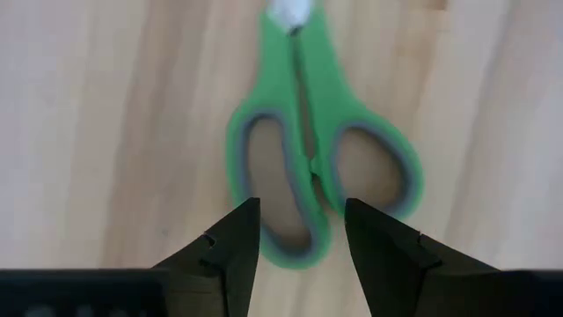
Prompt: Is the green-handled scissors at (341, 99) on the gripper's line, within 2cm?
Response: no

Prompt: Robot, how far forward along the tool axis is the green-handled scissors at (341, 99) from your fingertips? Round it.
Response: ~2cm

